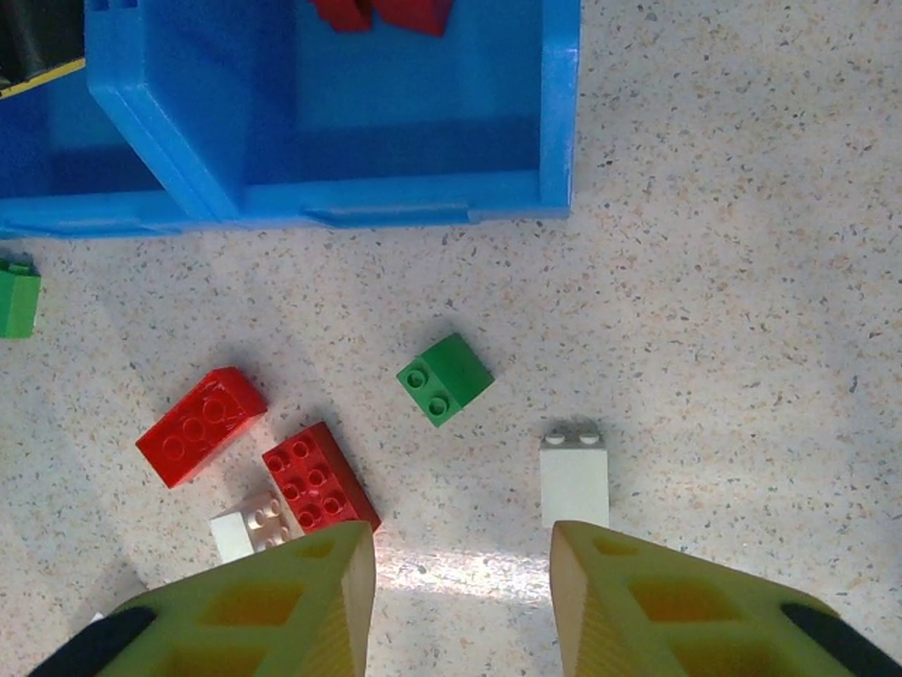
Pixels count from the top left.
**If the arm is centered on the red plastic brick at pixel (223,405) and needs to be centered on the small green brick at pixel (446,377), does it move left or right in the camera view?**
right

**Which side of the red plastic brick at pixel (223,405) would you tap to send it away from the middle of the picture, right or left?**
right

